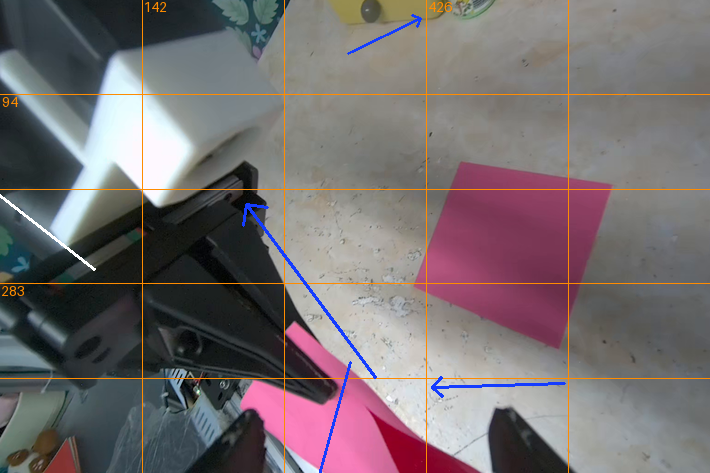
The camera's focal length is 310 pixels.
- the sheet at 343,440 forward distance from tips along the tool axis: 1.7 cm
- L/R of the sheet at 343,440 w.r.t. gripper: left
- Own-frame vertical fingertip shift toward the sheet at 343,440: down
